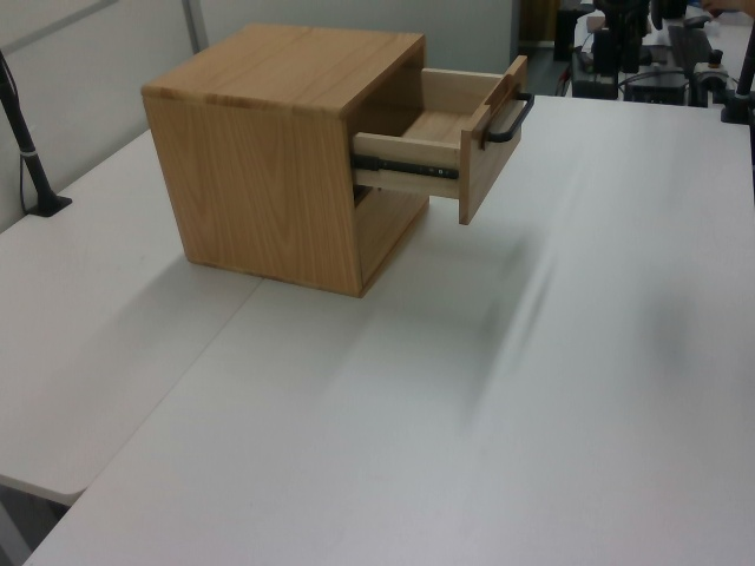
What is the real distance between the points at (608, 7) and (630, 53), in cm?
12.3
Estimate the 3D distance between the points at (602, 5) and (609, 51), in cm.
6.4
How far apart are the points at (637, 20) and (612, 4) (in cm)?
6.1
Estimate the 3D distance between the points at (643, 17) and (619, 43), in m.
0.088
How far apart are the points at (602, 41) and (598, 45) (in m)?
0.006
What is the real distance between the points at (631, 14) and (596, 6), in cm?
5.5
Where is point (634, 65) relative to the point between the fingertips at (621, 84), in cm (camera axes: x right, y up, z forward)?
2.5, 3.2, 1.8
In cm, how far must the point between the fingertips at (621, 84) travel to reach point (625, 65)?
4.5
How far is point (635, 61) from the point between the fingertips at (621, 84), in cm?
4.6
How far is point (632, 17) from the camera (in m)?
0.977
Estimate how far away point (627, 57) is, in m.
1.047
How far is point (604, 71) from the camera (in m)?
0.955
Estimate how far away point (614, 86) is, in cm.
98.6
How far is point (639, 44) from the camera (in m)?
1.025
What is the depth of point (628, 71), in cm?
105.8
